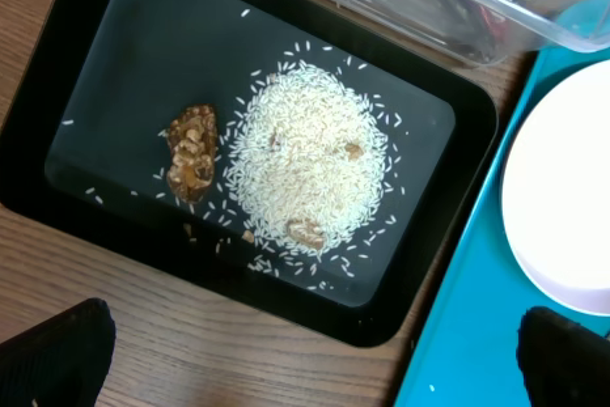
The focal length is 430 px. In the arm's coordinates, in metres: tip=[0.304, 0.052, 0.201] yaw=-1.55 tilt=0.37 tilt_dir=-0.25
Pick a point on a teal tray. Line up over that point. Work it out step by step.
Teal tray: at (464, 373)
Where the gripper would land: (287, 192)
Offset right in the image ≈ 0.138 m
Offset up in the image ≈ -0.145 m
Image right, in the arm's axes = (cos(yaw), sin(yaw)) = (cos(-1.55), sin(-1.55)) = (0.021, -1.000)
Image up, in the arm's axes = (-sin(yaw), cos(yaw)) = (1.000, 0.021)
Move = offset right * image right + offset up * image up = 0.138 * (0.021, -1.000) + (-0.145) * (1.000, 0.021) = (-0.142, -0.141) m
Target = tip + move = (0.304, 0.052) + (-0.142, -0.141) = (0.162, -0.089) m
Length of the move = sqrt((-0.142)^2 + (-0.141)^2) = 0.200 m
Lined up before moving (within 0.02 m)? 0.200 >= 0.02, so no
